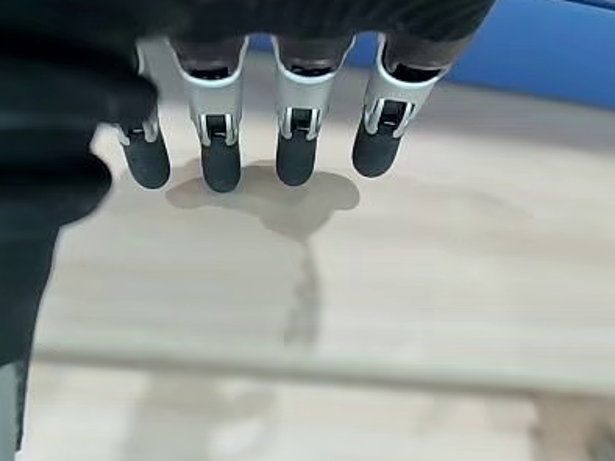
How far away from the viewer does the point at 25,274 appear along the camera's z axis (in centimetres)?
6.0

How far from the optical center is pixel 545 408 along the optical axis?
0.193 metres

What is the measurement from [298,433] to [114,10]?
0.472 feet

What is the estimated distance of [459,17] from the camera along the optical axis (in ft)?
0.331

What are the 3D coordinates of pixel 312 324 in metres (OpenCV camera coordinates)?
(0.002, 0.032, 0.170)

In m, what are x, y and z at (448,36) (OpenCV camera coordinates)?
(0.026, -0.037, 0.109)

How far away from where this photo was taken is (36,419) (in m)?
0.145

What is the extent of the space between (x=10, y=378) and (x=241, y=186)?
12.7 centimetres

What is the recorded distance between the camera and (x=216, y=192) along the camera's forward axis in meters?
0.177

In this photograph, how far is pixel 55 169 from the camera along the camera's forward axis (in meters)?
0.053

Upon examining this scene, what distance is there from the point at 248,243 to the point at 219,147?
0.036 m

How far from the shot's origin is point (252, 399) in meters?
0.161

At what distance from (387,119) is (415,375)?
0.284 feet

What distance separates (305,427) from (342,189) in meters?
0.089

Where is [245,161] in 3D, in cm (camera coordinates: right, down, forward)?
(-2.3, -2.6, 18.5)

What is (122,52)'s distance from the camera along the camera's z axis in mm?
60

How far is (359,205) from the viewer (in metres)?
0.198

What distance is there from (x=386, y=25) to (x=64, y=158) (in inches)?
2.63
